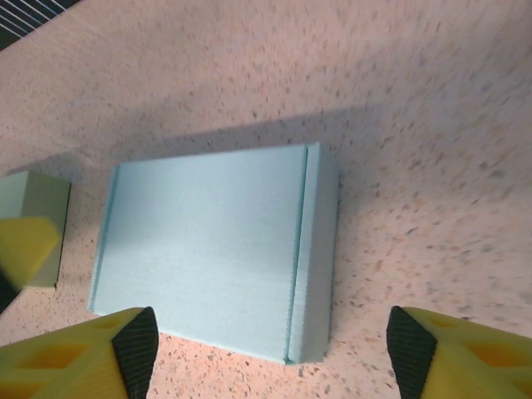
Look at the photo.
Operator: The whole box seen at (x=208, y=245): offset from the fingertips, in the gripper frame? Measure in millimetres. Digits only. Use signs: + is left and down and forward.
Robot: +33, +25, +77
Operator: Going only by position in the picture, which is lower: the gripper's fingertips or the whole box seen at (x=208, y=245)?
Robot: the gripper's fingertips
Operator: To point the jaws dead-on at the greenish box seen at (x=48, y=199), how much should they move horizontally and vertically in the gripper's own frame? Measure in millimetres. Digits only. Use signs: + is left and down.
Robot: +210, +61
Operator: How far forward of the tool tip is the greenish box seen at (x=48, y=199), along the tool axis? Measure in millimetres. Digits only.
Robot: 207
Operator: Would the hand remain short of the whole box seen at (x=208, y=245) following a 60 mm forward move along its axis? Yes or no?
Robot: yes
